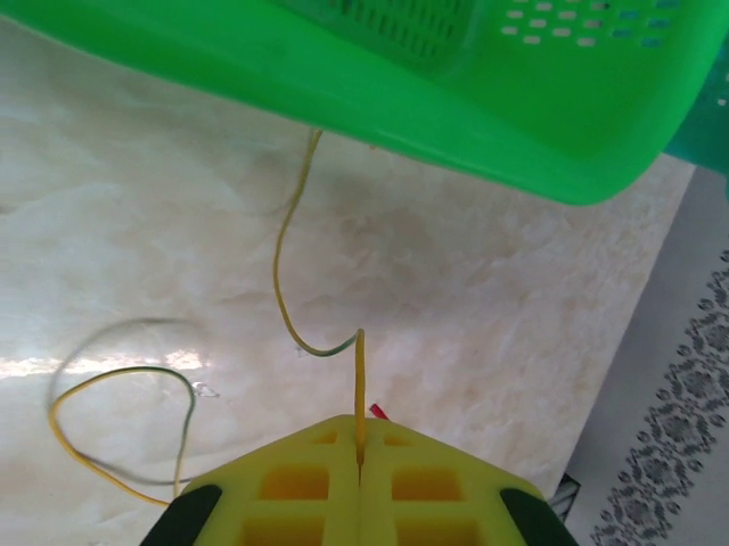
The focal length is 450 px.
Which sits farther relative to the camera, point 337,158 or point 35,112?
point 337,158

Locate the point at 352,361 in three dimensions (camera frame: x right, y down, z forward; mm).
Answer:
(-2, 47, 252)

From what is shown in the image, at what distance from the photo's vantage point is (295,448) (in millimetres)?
76

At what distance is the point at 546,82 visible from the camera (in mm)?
193

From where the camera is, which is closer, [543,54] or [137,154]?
[137,154]

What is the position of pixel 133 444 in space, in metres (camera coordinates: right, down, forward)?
(-0.095, 0.071, 0.189)

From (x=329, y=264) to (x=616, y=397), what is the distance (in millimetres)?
531

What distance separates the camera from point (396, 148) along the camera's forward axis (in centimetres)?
9.9

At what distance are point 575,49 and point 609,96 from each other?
0.099 feet

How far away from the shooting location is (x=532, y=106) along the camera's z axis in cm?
18.6

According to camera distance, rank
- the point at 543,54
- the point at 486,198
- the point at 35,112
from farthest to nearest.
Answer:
the point at 486,198 → the point at 543,54 → the point at 35,112

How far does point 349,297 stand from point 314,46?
165mm

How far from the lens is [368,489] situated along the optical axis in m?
0.064

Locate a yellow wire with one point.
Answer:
(276, 267)

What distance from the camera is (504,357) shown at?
35.7 centimetres

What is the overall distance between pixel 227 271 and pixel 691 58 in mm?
199

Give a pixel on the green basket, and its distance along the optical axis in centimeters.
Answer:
(456,125), 10.3 centimeters

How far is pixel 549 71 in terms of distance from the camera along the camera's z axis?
0.195 meters

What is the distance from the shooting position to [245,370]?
210 mm
